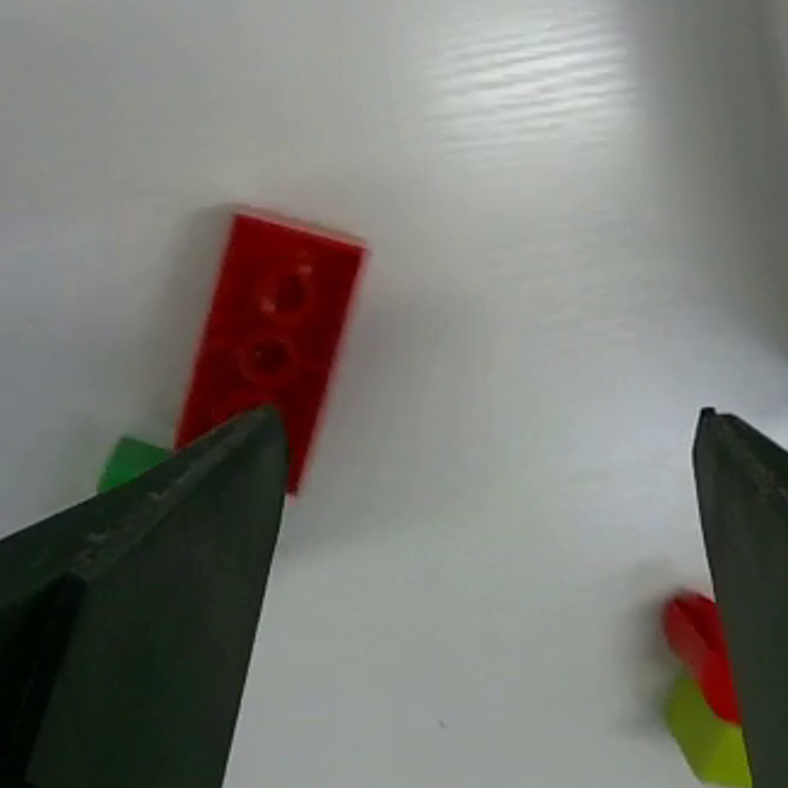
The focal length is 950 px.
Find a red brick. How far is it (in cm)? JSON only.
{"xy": [268, 343], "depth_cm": 22.6}
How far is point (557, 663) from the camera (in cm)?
28.3
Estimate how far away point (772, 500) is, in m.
0.105
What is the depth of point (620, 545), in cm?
27.9
